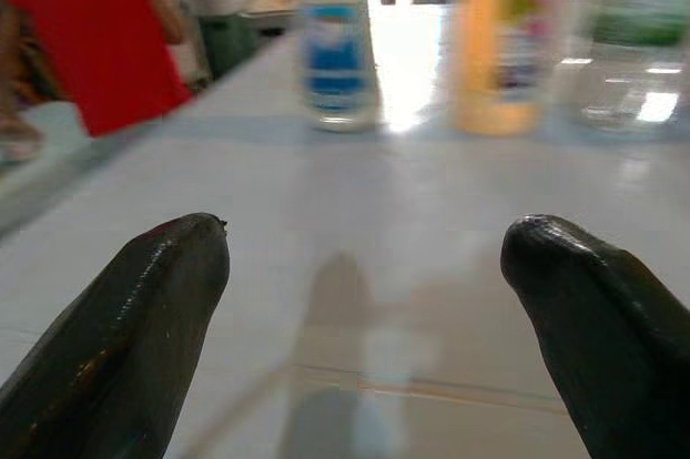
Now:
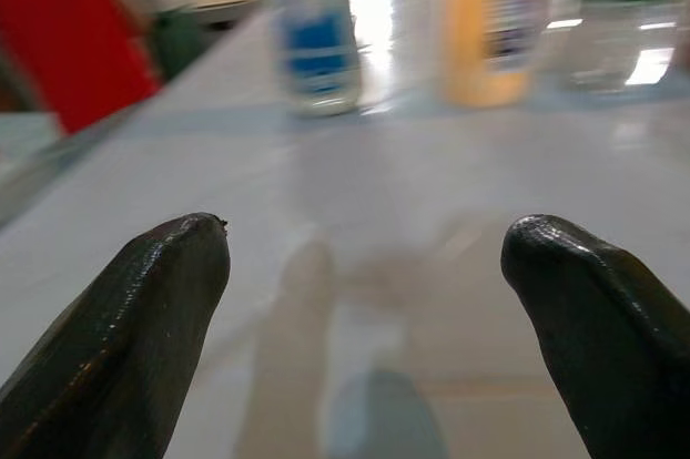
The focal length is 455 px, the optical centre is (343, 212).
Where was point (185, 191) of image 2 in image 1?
[202, 192]
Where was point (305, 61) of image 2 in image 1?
[324, 81]
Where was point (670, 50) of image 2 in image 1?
[675, 95]
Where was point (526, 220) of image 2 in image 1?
on the gripper
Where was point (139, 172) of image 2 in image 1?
[166, 171]
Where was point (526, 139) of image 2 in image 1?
[523, 170]
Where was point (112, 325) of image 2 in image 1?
on the gripper
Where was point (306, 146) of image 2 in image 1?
[317, 160]
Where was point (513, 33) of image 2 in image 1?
[519, 69]
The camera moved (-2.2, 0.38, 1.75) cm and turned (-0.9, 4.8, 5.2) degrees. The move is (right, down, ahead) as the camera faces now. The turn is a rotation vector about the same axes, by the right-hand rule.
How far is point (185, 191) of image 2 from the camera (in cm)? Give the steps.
In image 1: (202, 192)
Lens distortion: small
Without the rotation = (202, 192) rotated by (0.9, -4.8, -5.2) degrees = (157, 199)
Parallax in x = 157 − 185 = -28 px
Pixels from centre = 157 − 343 = -186 px
Depth = (focal length × move right − pixels from centre × move ahead) / parallax = (455 × (-2.2) − (-186) × 1.75) / (-28) = (-1001 − (-325.5)) / (-28) = -675.5 / (-28) = 24.1 cm
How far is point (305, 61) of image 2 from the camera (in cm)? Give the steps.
In image 1: (324, 81)
Lens distortion: small
Without the rotation = (324, 81) rotated by (0.9, -4.8, -5.2) degrees = (273, 76)
Parallax in x = 273 − 305 = -32 px
Pixels from centre = 273 − 343 = -70 px
Depth = (focal length × move right − pixels from centre × move ahead) / parallax = (455 × (-2.2) − (-70) × 1.75) / (-32) = (-1001 − (-122.5)) / (-32) = -878.5 / (-32) = 27.5 cm
